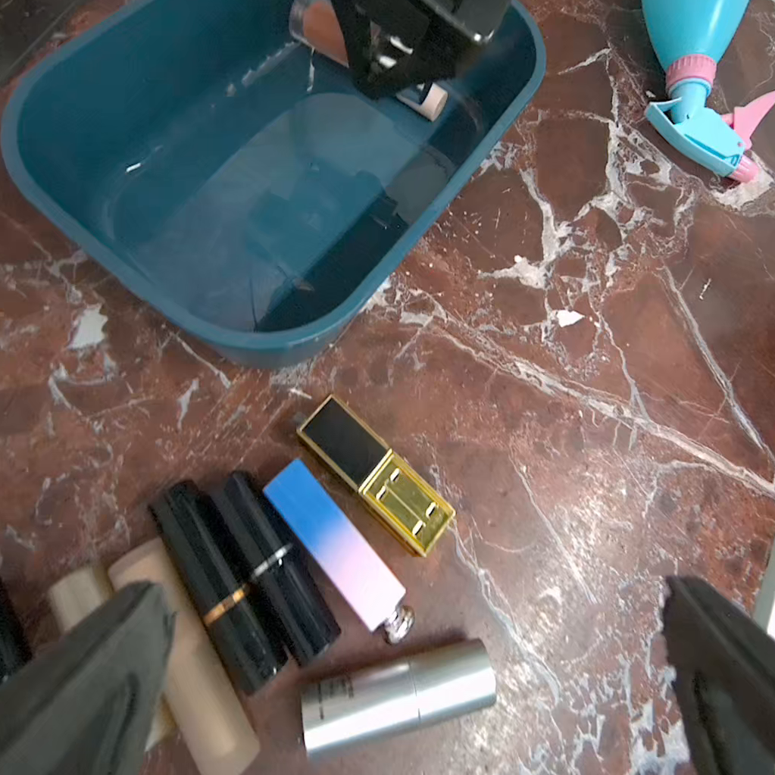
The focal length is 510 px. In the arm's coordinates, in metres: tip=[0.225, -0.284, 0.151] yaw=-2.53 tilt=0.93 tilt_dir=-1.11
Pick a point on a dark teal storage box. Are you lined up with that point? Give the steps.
Dark teal storage box: pixel (246, 189)
Going straight down, the gripper lands at: (351, 589)
Error right in the image ≈ -0.066 m
Error up in the image ≈ 0.184 m
Image right, in the arm's axes = (cos(yaw), sin(yaw)) = (cos(-2.53), sin(-2.53)) = (-0.819, -0.574)
Image up, in the arm's axes = (-sin(yaw), cos(yaw)) = (0.574, -0.819)
Move = error right * image right + error up * image up = -0.066 * (-0.819, -0.574) + 0.184 * (0.574, -0.819) = (0.160, -0.113) m
Goal = tip + move = (0.225, -0.284) + (0.160, -0.113) = (0.385, -0.397) m
Length of the move = sqrt(0.160^2 + (-0.113)^2) = 0.196 m
Lined up (within 0.02 m)? 0.196 >= 0.02, so no
